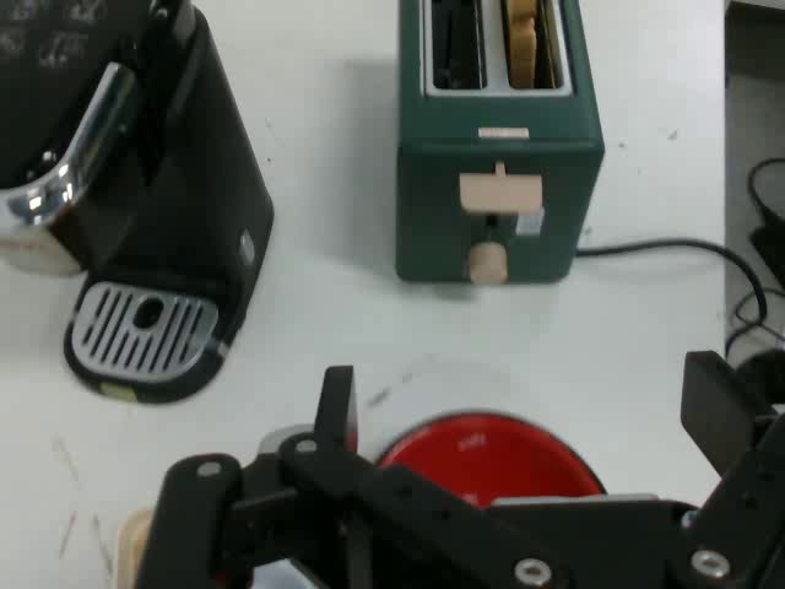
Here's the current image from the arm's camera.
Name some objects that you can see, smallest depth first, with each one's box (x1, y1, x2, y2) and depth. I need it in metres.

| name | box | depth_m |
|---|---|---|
| black coffee machine | [0, 0, 274, 402] | 0.386 |
| green toaster | [396, 0, 605, 285] | 0.444 |
| bread slice | [507, 0, 537, 90] | 0.479 |
| red bowl | [380, 414, 605, 507] | 0.490 |

